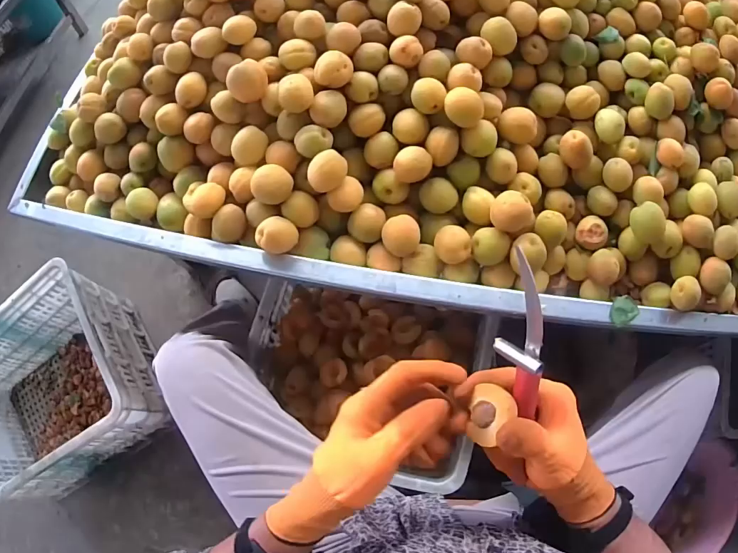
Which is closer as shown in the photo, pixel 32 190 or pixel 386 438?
pixel 386 438

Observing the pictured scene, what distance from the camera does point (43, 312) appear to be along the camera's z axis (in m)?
0.747

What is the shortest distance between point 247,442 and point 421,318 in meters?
0.352

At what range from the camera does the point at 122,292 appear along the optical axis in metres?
0.932

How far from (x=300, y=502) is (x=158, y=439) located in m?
0.702

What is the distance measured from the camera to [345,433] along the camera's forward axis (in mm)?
280

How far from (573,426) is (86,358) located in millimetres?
998

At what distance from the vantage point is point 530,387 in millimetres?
273

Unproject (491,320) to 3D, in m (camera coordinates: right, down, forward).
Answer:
(0.181, 0.068, 0.629)

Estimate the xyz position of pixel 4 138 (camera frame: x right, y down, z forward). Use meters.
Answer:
(-1.254, -0.427, 1.053)

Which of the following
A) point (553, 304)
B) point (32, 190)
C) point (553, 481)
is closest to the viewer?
point (553, 481)

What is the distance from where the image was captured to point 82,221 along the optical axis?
513 mm

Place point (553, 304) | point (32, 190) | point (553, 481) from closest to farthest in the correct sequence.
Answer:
1. point (553, 481)
2. point (553, 304)
3. point (32, 190)

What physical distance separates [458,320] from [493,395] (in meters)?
0.441

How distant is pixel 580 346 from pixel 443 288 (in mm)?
443

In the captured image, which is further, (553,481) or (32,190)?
(32,190)

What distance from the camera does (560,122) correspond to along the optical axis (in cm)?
51.5

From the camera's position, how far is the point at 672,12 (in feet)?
1.448

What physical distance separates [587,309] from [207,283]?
29.11 inches

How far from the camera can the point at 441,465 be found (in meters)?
0.594

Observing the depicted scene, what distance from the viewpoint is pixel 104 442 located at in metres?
0.676

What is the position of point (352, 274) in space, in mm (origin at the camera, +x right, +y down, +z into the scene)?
(-18, -2, 474)
